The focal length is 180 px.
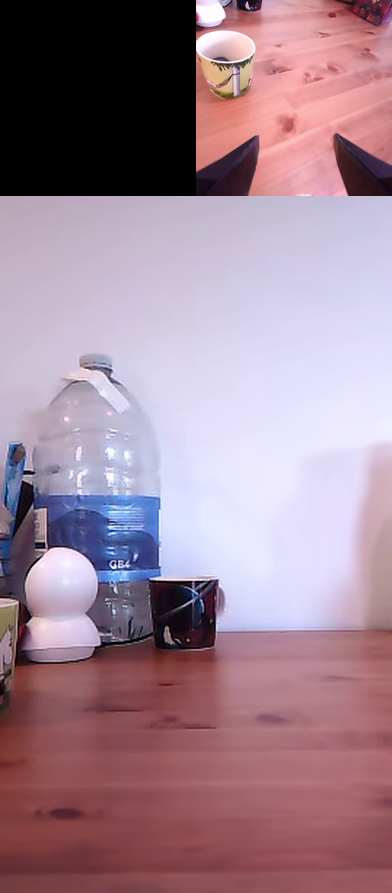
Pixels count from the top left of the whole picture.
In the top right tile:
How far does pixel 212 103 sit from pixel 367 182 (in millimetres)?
268

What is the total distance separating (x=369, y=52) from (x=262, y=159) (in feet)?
1.32

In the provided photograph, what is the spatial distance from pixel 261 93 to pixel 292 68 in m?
0.10

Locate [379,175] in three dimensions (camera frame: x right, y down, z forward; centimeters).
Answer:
(3.4, 3.1, 7.5)

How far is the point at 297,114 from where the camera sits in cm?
31.0

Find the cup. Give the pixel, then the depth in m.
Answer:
[226,63], 0.243 m

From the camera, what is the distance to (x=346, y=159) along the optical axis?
10.3 cm

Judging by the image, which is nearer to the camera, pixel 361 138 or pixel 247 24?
pixel 361 138

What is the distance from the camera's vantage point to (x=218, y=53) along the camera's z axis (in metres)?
0.30

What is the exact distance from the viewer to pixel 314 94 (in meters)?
0.35

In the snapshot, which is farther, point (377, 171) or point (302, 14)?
point (302, 14)

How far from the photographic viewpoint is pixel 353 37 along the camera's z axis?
1.763 feet

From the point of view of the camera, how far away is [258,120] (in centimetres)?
28.7

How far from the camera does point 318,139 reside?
28.5 cm

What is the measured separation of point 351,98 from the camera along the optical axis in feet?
1.19

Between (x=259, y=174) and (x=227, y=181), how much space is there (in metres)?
0.17

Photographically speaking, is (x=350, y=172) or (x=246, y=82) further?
(x=246, y=82)

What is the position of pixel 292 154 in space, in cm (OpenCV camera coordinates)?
(-0.2, 8.0, 26.0)
